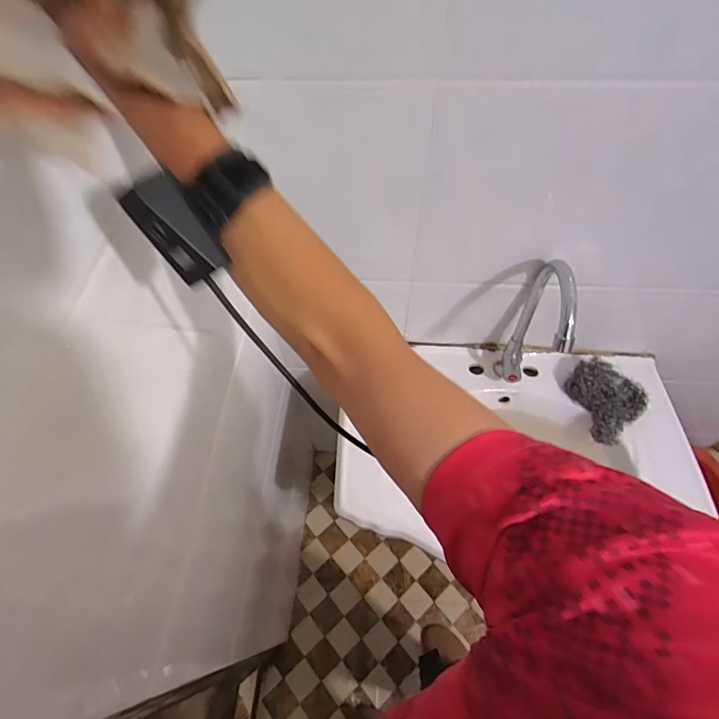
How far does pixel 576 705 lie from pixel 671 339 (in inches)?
47.50

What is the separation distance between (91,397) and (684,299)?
42.75 inches

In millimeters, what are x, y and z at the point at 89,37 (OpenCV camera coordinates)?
(-156, -186, 247)

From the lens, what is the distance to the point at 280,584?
1.23 m

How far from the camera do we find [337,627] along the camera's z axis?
1.25 metres

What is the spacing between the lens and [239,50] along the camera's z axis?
41.9 centimetres

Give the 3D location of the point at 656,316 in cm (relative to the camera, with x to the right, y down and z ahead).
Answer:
(70.5, -10.4, 104.2)

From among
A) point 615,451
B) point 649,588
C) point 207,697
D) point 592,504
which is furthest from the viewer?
point 207,697

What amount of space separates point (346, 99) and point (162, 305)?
0.912 feet

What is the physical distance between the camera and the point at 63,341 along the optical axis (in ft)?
0.94

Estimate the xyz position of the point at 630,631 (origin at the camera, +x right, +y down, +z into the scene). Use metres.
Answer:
(0.090, 0.091, 0.147)

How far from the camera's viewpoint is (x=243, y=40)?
41.3 centimetres

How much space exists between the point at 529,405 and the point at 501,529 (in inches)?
26.71

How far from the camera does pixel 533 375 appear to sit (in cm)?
82.1

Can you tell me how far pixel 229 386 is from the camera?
0.61 metres

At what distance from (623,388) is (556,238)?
30.5 centimetres

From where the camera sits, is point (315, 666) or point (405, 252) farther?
point (315, 666)

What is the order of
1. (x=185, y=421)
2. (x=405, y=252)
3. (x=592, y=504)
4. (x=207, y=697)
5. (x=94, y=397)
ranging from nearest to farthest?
(x=592, y=504) < (x=94, y=397) < (x=185, y=421) < (x=405, y=252) < (x=207, y=697)

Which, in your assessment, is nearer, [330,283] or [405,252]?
[330,283]

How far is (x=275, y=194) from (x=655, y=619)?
0.29 m

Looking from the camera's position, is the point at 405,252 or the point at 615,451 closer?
the point at 405,252

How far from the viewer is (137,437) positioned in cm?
38.5

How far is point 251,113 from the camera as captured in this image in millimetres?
462
